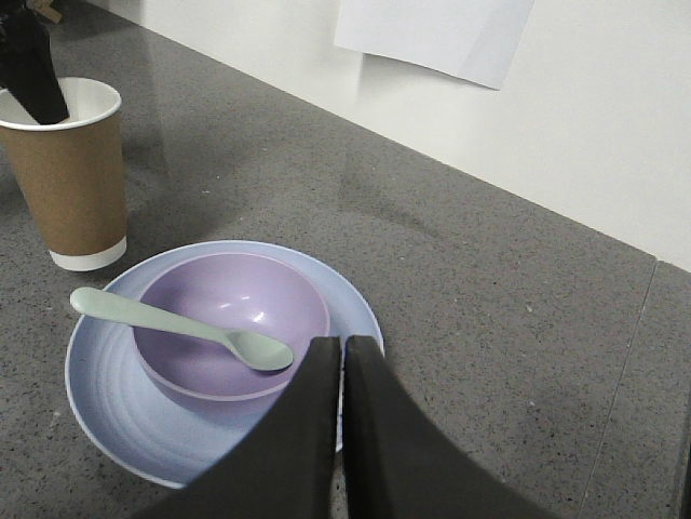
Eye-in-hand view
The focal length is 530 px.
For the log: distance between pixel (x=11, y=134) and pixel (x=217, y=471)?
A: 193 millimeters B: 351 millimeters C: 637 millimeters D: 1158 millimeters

B: 351 millimeters

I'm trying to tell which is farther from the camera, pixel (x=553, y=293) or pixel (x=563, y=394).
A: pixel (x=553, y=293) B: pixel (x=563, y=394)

A: pixel (x=553, y=293)

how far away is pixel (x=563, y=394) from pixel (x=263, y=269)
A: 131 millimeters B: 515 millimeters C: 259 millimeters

C: 259 millimeters

